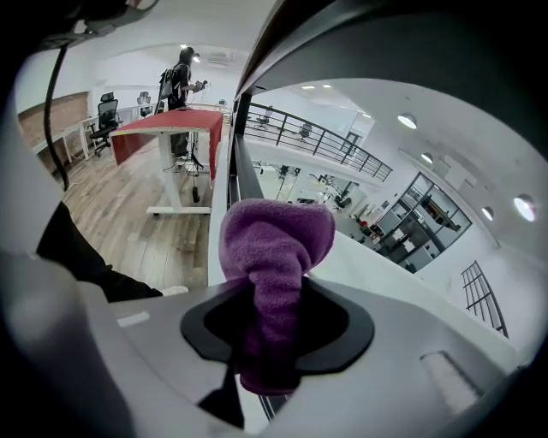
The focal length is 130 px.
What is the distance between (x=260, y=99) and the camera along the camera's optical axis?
17.318ft

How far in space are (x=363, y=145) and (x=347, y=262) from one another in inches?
184.20

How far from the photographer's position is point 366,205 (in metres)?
6.579

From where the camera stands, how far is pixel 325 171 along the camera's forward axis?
4.004 m

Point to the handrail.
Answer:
(394, 44)

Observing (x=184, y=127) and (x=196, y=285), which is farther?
(x=196, y=285)

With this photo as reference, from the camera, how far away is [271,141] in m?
3.251

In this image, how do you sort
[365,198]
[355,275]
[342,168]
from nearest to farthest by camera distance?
[355,275] → [342,168] → [365,198]

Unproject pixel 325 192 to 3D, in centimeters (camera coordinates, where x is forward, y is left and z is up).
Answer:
(515.2, -202.6, 94.9)

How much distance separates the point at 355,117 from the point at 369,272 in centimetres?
580.9

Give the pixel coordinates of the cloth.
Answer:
(276,244)

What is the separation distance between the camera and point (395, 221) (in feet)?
17.481

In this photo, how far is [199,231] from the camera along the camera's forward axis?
93.9cm

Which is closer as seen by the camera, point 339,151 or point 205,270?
point 205,270

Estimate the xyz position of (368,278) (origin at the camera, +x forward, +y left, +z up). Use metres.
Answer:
(1.270, -1.102, -0.772)

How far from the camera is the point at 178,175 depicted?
136.6 centimetres

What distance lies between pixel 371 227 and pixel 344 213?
183.2 centimetres

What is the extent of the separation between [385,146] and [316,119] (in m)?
3.746

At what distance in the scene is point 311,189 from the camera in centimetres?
486.4
